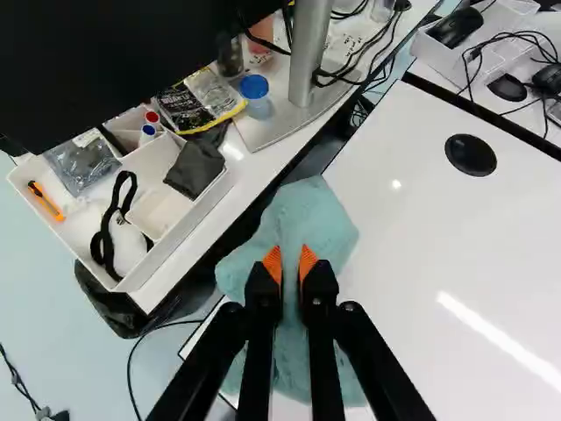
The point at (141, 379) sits 30.5 inches from the camera.
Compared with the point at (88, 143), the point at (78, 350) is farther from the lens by 17.5 inches.
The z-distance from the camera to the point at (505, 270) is 10.8 inches.
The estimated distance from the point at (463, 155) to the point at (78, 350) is 54.0 inches.
